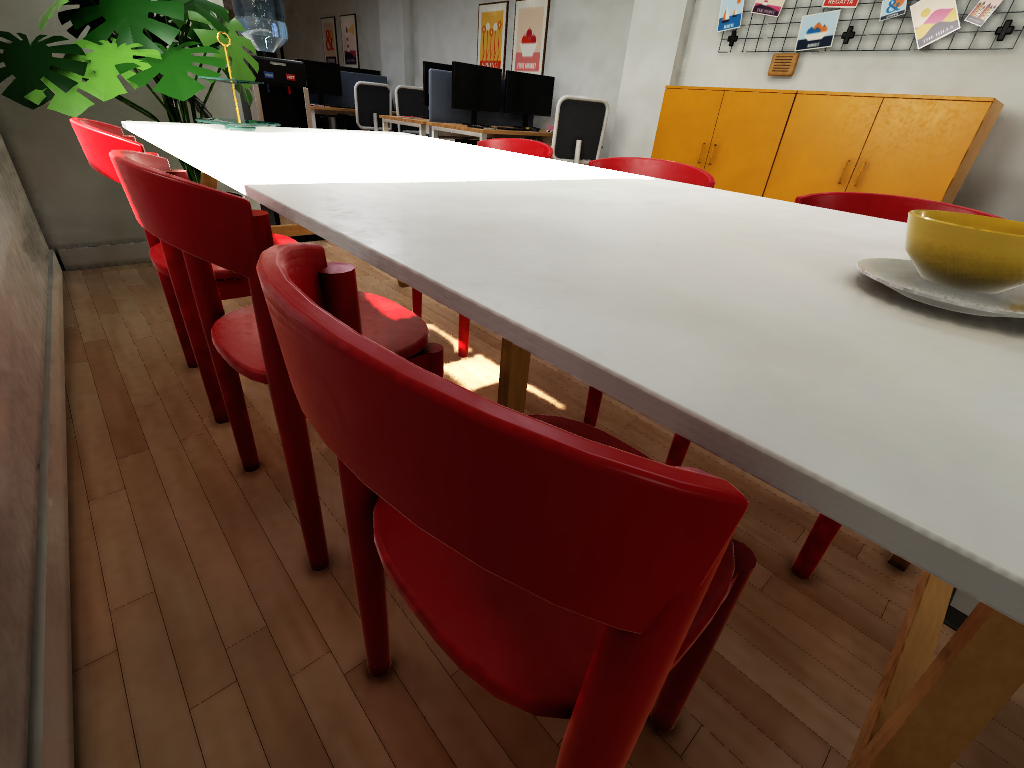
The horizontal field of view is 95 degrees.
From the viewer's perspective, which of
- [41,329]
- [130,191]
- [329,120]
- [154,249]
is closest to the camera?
[130,191]

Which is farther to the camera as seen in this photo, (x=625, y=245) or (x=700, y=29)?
(x=700, y=29)

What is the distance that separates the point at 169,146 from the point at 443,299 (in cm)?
114.9

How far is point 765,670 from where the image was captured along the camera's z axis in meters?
0.90

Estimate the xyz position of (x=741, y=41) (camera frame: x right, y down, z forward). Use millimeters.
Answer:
(1640, -2448, 3337)

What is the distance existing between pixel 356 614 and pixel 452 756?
0.32 m

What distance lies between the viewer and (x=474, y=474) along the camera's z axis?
0.22m

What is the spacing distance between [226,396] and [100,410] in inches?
25.46

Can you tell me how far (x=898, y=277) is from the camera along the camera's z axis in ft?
1.83

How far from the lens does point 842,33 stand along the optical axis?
2915 mm

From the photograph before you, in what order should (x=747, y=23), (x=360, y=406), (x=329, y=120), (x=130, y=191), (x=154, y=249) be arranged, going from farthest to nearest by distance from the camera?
(x=329, y=120) > (x=747, y=23) > (x=154, y=249) > (x=130, y=191) > (x=360, y=406)

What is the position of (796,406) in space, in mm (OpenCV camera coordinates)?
(177, 14, 290)

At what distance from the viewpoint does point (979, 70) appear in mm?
2561

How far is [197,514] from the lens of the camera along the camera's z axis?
1118 millimetres

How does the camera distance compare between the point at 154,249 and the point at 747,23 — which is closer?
the point at 154,249

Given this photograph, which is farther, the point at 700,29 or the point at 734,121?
the point at 700,29

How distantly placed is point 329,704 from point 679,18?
4.51 m

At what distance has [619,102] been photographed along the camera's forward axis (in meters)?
4.02

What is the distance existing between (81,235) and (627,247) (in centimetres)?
297.6

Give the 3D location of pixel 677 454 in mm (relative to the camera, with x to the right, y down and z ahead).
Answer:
(445, 190, 1256)

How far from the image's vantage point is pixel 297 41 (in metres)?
8.43

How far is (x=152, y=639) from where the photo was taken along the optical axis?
0.86 metres

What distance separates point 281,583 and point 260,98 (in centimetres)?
281.5
